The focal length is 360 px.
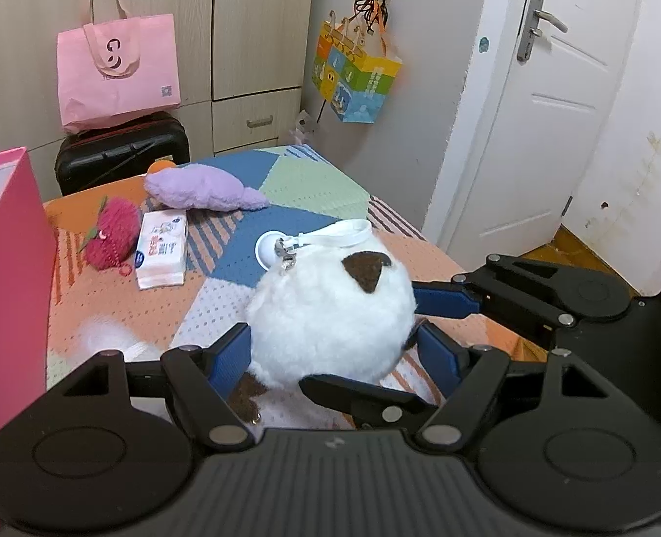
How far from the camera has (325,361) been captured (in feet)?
0.48

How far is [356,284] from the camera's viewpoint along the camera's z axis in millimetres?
155

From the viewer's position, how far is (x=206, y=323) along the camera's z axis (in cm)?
25.8

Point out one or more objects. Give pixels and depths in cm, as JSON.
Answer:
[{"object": "black suitcase", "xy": [124, 153], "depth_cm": 72.0}, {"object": "round white plush toy", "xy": [329, 319], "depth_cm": 15.0}, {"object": "purple plush", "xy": [202, 190], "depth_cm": 31.1}, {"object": "white door", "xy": [548, 105], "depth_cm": 84.7}, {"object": "red strawberry plush", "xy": [111, 236], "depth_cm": 25.9}, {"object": "tissue pack", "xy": [161, 248], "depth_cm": 27.7}]

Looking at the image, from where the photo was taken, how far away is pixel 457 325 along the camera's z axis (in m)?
0.29

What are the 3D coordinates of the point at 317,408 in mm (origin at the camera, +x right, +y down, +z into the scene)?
(-8, 89, 220)

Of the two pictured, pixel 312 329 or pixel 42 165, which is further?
pixel 42 165

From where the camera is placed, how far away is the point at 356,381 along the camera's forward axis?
0.14 metres

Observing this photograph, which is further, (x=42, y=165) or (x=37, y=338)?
(x=42, y=165)

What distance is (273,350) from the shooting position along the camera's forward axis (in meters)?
0.15

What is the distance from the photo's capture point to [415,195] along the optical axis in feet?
3.02

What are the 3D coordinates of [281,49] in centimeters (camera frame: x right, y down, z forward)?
(-16.0, -70.6, 102.3)

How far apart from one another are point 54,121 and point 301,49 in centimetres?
81.6

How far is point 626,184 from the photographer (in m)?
1.11

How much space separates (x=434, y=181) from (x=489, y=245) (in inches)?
18.77

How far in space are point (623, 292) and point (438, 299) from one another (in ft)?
0.33

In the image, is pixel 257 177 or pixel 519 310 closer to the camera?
pixel 519 310

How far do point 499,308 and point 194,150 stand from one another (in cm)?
111.6
